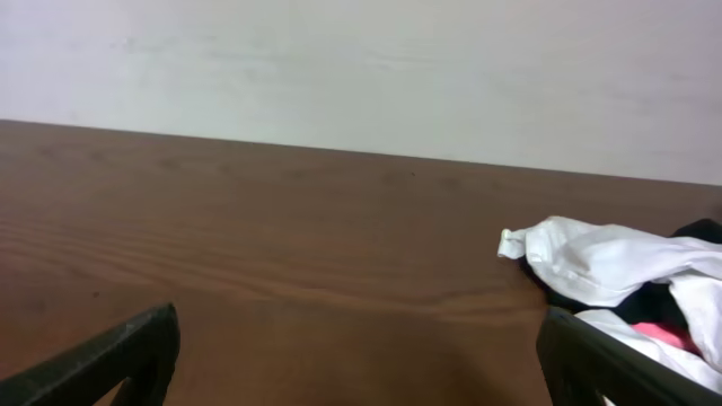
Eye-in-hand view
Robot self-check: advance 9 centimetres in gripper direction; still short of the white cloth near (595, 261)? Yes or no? Yes.
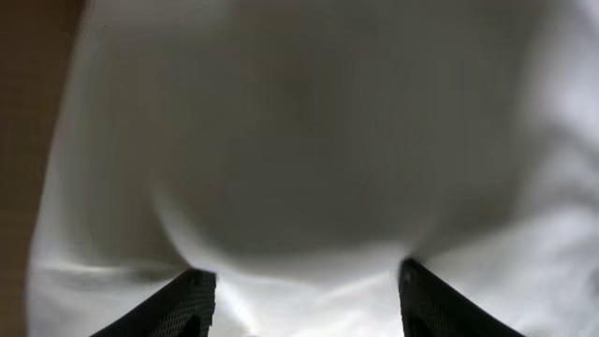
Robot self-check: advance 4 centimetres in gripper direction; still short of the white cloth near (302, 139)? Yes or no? No.
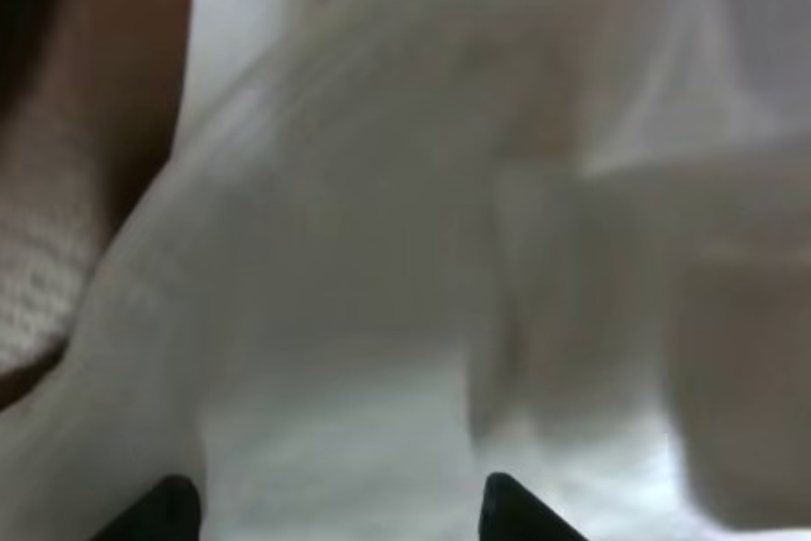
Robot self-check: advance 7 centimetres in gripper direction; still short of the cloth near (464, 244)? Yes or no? No.
